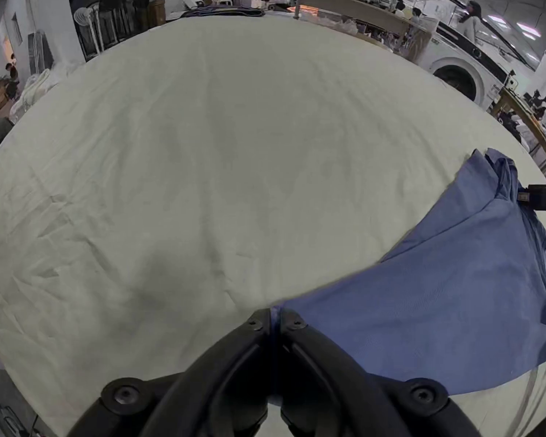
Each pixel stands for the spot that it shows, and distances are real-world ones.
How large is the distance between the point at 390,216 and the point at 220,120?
18.8cm

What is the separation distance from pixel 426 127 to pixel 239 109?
296 millimetres

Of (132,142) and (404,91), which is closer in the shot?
(132,142)

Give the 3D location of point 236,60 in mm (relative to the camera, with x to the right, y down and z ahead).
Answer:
(-58, -251, 265)

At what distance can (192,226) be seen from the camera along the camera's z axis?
0.468 ft

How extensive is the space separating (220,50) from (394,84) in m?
0.349

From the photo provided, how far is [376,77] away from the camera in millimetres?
321

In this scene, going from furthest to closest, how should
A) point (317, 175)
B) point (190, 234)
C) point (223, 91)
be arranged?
1. point (223, 91)
2. point (317, 175)
3. point (190, 234)

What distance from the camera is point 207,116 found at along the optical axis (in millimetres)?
191

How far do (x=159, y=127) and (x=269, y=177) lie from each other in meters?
0.127

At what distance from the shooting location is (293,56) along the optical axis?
0.984ft

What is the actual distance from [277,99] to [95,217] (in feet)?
0.736

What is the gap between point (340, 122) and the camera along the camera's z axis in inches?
8.46

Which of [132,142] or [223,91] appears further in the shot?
[223,91]

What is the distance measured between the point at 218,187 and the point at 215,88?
0.152 meters

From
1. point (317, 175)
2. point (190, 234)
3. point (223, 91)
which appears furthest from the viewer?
point (223, 91)

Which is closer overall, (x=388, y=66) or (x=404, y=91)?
(x=404, y=91)

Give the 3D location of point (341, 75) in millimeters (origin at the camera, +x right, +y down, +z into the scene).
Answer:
(117, -242, 286)

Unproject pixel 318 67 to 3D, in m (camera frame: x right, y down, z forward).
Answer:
(0.078, -0.259, 0.288)

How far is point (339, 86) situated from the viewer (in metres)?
0.262

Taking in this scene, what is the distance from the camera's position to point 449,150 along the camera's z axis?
0.243m

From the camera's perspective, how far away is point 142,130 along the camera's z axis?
175mm

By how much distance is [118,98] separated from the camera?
7.86 inches
